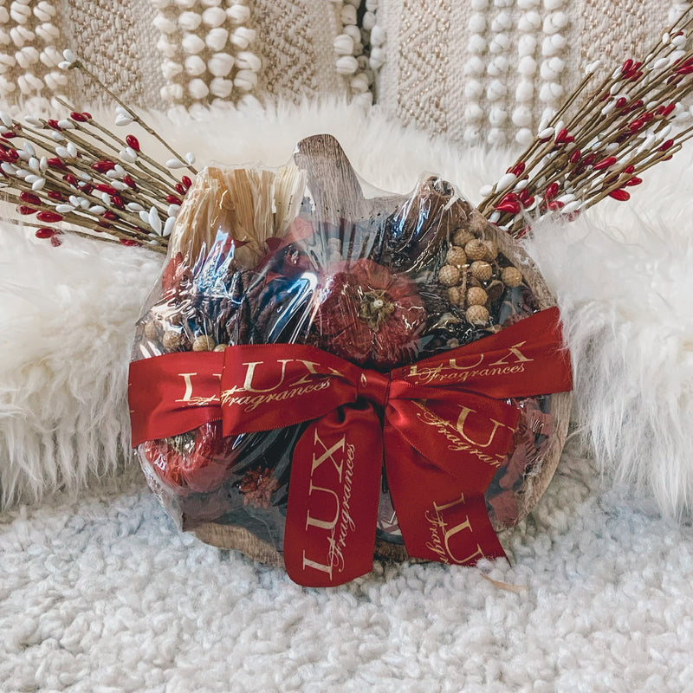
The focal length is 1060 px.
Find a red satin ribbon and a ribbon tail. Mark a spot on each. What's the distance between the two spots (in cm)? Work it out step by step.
Red satin ribbon: pixel (368, 430), depth ≈ 48.1 cm
Ribbon tail: pixel (334, 499), depth ≈ 48.2 cm
Gap in the image plane ≈ 3.5 cm
Depth gap = 48.2 - 48.1 = 0.1 cm
Total distance = sqrt(gap in the image plane^2 + depth gap^2) = sqrt(3.5^2 + 0.1^2) = 3.5 cm
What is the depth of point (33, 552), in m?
0.52
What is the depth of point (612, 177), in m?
0.55
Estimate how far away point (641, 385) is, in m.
0.50
